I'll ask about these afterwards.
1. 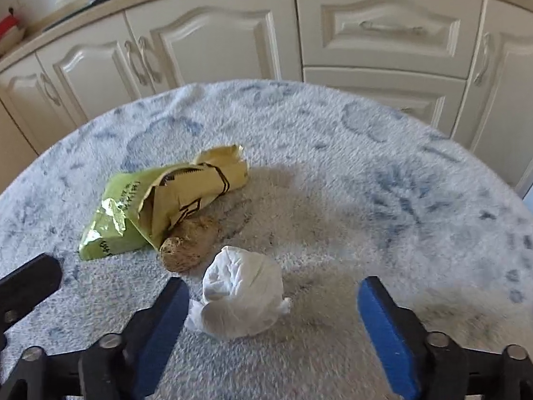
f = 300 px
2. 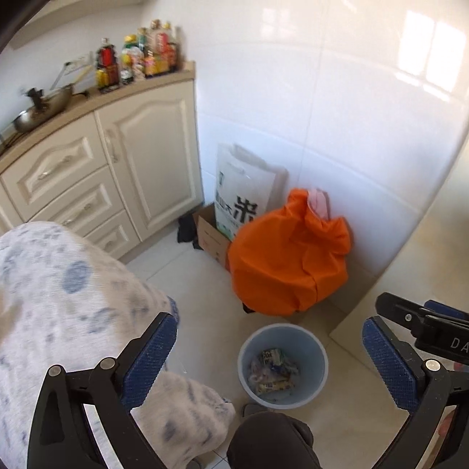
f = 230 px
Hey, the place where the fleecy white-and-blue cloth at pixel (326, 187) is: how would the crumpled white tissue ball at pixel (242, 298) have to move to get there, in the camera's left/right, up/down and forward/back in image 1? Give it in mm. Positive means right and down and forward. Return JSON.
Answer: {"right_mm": 43, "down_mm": -46, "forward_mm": 60}
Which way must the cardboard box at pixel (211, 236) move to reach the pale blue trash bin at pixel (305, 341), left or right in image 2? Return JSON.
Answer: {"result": "right"}
